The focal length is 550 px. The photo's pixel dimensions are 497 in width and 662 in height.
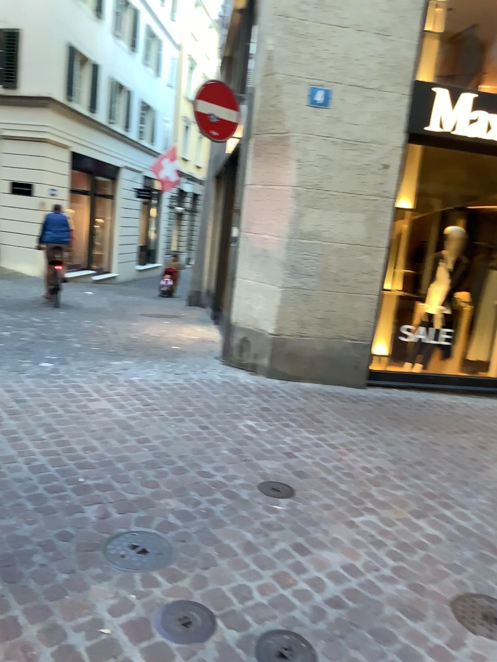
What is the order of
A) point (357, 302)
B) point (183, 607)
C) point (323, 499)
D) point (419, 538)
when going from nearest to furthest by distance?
1. point (183, 607)
2. point (419, 538)
3. point (323, 499)
4. point (357, 302)

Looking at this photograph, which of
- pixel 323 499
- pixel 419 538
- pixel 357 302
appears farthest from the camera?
pixel 357 302

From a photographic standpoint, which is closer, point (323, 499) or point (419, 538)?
point (419, 538)

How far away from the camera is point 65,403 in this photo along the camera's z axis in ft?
11.9

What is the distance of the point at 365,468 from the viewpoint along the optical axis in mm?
3385

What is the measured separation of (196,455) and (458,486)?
1.60 m

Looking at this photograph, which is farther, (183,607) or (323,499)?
(323,499)

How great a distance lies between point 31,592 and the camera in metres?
1.84

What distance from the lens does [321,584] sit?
2.15 m

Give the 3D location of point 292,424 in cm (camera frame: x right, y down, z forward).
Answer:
(33, 73, 400)

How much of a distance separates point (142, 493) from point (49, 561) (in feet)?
2.08

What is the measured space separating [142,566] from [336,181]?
12.0ft

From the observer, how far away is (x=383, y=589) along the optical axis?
7.16 feet

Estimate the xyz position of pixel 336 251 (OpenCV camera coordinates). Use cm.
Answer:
(79, -65, 488)

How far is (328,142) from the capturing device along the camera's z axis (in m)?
4.76

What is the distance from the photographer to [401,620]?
2.00 metres

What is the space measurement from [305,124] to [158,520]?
3666 millimetres

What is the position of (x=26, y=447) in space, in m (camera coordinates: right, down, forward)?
(-1.18, 0.66, 2.92)

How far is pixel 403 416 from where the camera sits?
15.0 feet

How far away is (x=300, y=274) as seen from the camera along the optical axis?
5.00m

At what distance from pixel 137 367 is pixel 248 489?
2.17 meters

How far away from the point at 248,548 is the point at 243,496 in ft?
1.49
